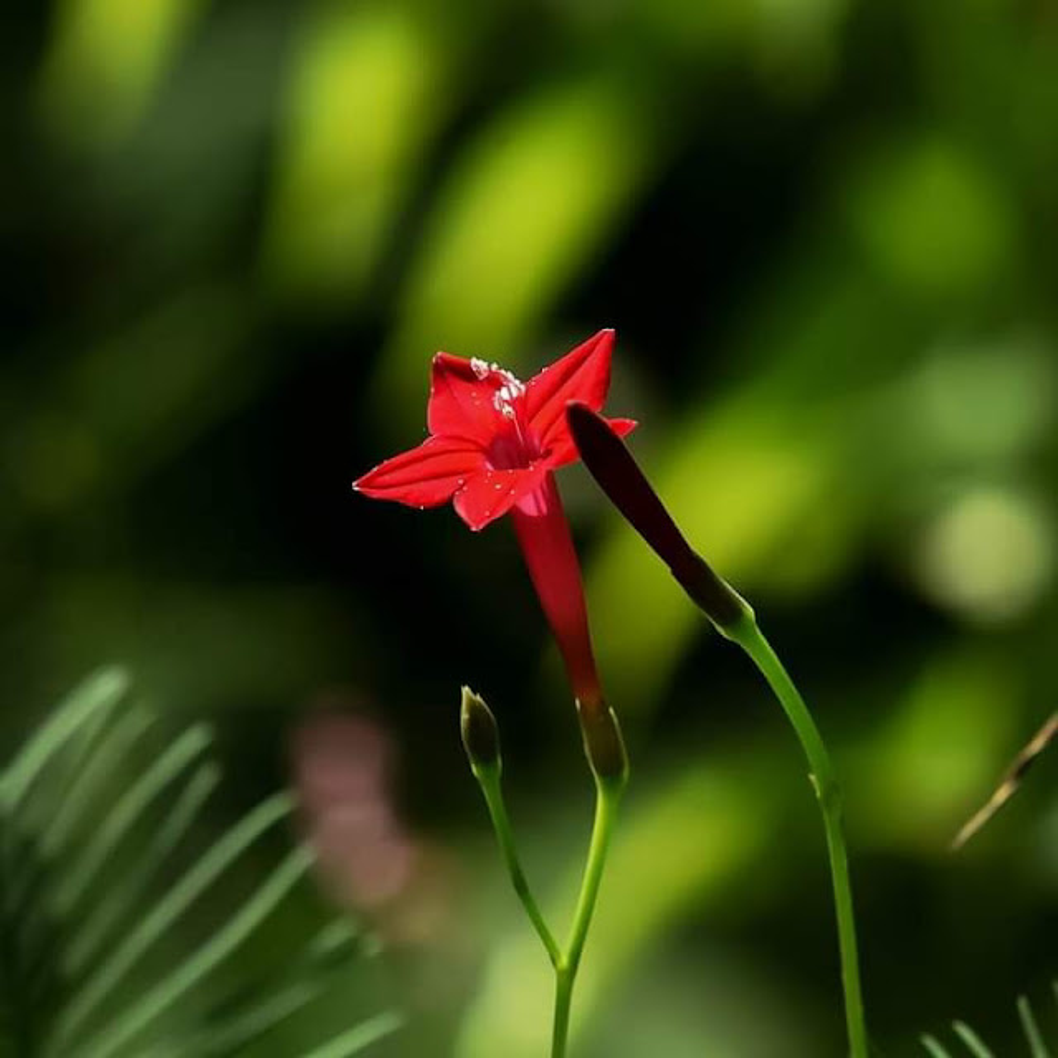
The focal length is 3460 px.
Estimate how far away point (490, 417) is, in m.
0.269
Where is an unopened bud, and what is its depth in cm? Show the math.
Position in the image: (652, 516)
Edge pixels: (566, 405), (736, 629)
Apparent size = sqrt((736 - 566)**2 + (629 - 405)**2) = 281 px
Actual size ~ 2.1 cm
Depth = focal length * actual size / apparent size = 3460 * 2.1 / 281 = 25.9 cm
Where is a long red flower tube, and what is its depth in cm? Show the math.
Position in the image: (513, 473)
Edge pixels: (476, 361), (589, 711)
Apparent size = sqrt((589 - 476)**2 + (711 - 361)**2) = 368 px
Actual size ~ 2.9 cm
Depth = focal length * actual size / apparent size = 3460 * 2.9 / 368 = 27.3 cm
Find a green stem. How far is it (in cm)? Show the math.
Position in the image: (513, 860)
Edge pixels: (481, 769), (556, 971)
Apparent size = sqrt((556 - 481)**2 + (971 - 769)**2) = 215 px
Actual size ~ 1.6 cm
Depth = focal length * actual size / apparent size = 3460 * 1.6 / 215 = 25.7 cm
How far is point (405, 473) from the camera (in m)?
0.264
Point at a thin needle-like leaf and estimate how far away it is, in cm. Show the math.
Position in the image: (164, 916)
Edge pixels: (48, 1052), (283, 794)
Apparent size = sqrt((283 - 48)**2 + (1052 - 794)**2) = 349 px
Actual size ~ 2.9 cm
Depth = focal length * actual size / apparent size = 3460 * 2.9 / 349 = 28.8 cm
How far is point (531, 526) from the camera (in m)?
0.281
